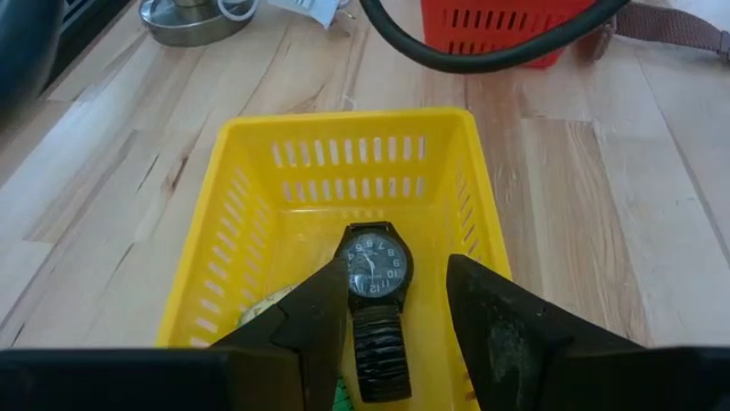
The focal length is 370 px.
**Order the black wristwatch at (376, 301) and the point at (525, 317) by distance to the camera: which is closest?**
point at (525, 317)

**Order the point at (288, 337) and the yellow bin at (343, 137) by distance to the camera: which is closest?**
point at (288, 337)

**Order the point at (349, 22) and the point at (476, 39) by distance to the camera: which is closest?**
point at (476, 39)

